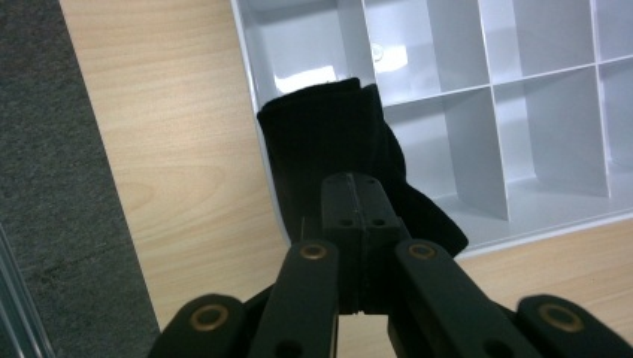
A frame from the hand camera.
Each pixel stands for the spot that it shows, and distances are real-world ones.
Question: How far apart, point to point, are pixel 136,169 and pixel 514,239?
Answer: I'd say 0.223m.

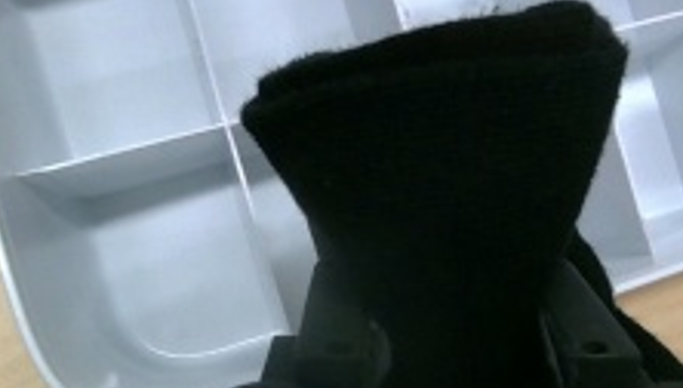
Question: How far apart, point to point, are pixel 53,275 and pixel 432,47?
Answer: I'd say 0.155m.

